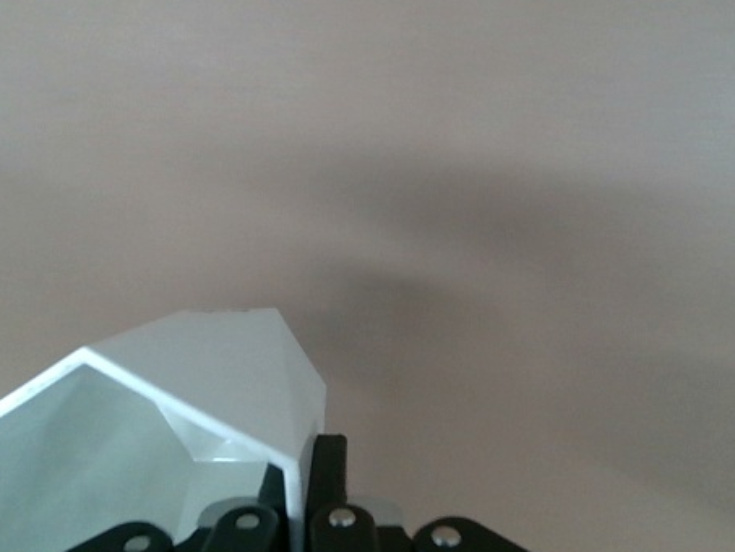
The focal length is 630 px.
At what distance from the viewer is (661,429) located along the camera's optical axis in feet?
1.04

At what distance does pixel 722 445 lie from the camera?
30.6cm

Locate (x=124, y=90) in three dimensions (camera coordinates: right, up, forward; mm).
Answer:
(-168, 129, 422)

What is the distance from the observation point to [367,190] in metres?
0.36

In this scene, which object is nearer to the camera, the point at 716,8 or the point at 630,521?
the point at 716,8

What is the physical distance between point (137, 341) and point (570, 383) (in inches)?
9.42

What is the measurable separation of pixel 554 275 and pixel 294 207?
15.7 centimetres

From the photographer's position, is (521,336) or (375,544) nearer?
(375,544)

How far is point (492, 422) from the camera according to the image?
1.158 feet

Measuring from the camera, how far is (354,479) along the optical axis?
39.6 cm

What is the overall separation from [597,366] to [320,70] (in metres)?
0.22

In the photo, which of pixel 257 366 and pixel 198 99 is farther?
pixel 198 99

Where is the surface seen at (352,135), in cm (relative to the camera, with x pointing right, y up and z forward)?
(-0.8, 8.1, 35.7)

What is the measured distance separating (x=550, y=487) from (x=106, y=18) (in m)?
0.41

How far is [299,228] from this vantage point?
0.38 m

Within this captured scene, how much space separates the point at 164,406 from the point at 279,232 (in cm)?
25.5

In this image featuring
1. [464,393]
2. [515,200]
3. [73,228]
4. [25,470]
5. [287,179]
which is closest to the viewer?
[25,470]

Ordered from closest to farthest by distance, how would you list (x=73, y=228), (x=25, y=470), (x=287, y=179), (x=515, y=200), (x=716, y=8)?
(x=25, y=470) → (x=716, y=8) → (x=515, y=200) → (x=287, y=179) → (x=73, y=228)

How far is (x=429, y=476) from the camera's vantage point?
37.4 centimetres

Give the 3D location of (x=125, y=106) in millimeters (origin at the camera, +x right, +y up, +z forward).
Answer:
(-168, 118, 424)

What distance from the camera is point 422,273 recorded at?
0.35m

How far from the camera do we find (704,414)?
307 mm

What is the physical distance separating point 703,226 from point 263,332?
215mm
